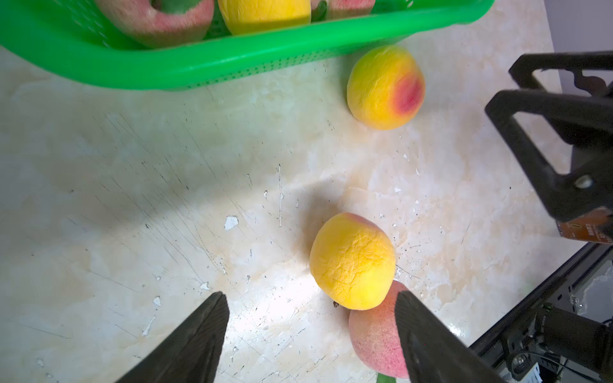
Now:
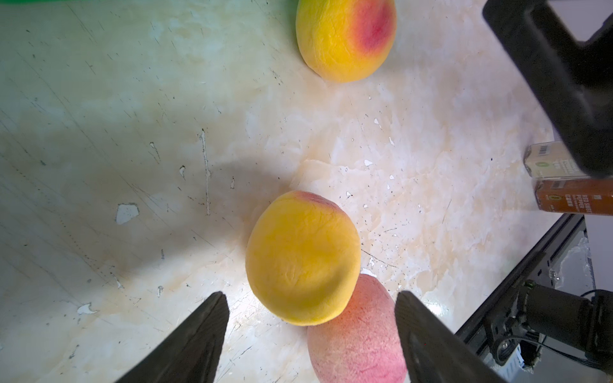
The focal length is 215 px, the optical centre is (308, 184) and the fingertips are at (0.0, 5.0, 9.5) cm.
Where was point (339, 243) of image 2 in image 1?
[379, 254]
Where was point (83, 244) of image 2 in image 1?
[206, 242]
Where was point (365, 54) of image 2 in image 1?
[400, 114]
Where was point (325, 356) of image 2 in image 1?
[366, 337]
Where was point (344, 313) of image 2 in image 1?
[379, 306]
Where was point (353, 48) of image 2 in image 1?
[393, 111]
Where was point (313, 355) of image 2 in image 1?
[355, 337]
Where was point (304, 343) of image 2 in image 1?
[344, 331]
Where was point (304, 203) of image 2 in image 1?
[355, 223]
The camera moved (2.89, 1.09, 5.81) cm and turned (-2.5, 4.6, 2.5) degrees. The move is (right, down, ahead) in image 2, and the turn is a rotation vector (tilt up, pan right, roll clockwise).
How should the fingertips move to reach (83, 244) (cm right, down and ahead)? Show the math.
In image 1: (206, 242)
Lens distortion: small
Corrected for the turn = (206, 242) rotated by (2.5, -4.6, -2.5) degrees = (188, 239)
Parallax in x = 188 − 83 = 105 px
Pixels from centre = 188 − 308 = -120 px
Depth = (focal length × move right − pixels from centre × move ahead) ÷ parallax = (215 × 2.89 − (-120) × 5.81) ÷ 105 = (621.35 − (-697.2)) ÷ 105 = 1318.55 ÷ 105 = 12.6 cm
Right of the camera ≈ -13.3 cm
Down from the camera ≈ 3.3 cm
From the fingertips = (right, down, depth) − fingertips = (-13.3, 3.3, 12.6) − (0.0, 5.0, 9.5) = (-13.3, -1.7, 3.1) cm
Between the fingers? no
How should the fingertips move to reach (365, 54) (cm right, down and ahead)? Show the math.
In image 1: (400, 114)
Lens distortion: small
Corrected for the turn = (400, 114) rotated by (2.5, -4.6, -2.5) degrees = (378, 102)
Parallax in y = 102 − 54 = 48 px
Pixels from centre = 102 − 184 = -82 px
Depth = (focal length × move down − pixels from centre × move ahead) ÷ parallax = (215 × 1.09 − (-82) × 5.81) ÷ 48 = (234.35 − (-476.42)) ÷ 48 = 710.77 ÷ 48 = 14.8 cm
Right of the camera ≈ 3.9 cm
Down from the camera ≈ -8.4 cm
From the fingertips = (right, down, depth) − fingertips = (3.9, -8.4, 14.8) − (0.0, 5.0, 9.5) = (3.9, -13.4, 5.3) cm
Between the fingers? no
